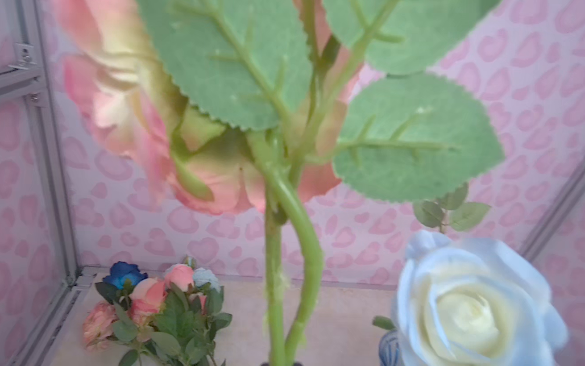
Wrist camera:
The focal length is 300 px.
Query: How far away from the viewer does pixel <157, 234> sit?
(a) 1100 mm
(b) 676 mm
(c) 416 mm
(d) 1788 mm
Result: b
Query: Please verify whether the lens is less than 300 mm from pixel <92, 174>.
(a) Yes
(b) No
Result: b
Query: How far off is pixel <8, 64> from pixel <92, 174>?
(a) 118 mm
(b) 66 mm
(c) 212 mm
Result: c
